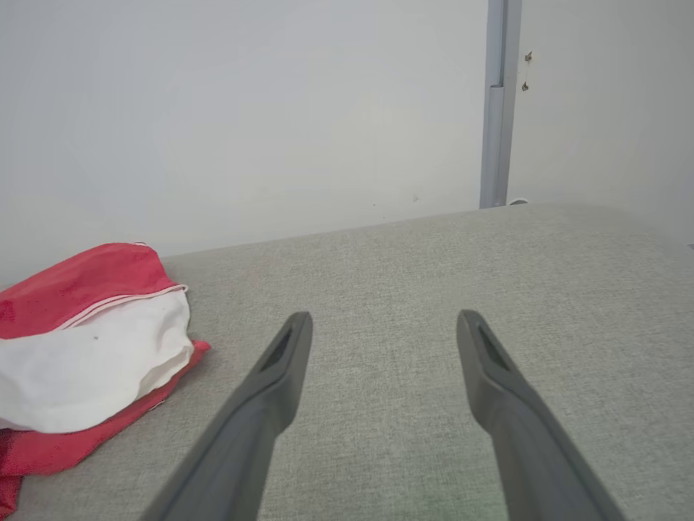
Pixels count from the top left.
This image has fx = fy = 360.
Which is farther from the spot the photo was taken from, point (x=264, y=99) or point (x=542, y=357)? Point (x=264, y=99)
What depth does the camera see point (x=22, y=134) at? 497 mm
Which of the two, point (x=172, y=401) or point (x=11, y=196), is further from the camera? Point (x=11, y=196)
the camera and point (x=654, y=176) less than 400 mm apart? No
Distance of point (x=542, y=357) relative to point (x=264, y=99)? 445 mm
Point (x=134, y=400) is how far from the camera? 205 mm
